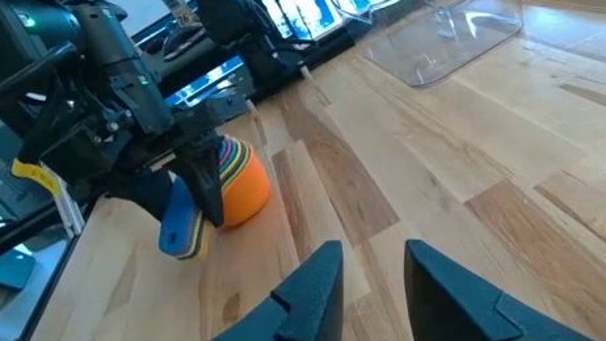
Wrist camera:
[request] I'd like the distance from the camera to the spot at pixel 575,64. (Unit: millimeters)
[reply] roughly 366 mm
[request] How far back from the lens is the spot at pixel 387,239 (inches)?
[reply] roughly 12.5 in
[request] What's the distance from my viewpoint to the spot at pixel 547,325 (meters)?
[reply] roughly 0.060 m
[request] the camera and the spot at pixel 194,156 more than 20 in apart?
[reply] no
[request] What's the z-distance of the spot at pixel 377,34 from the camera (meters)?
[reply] roughly 0.500 m
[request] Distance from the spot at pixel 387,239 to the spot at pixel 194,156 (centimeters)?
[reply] roughly 17.2 cm
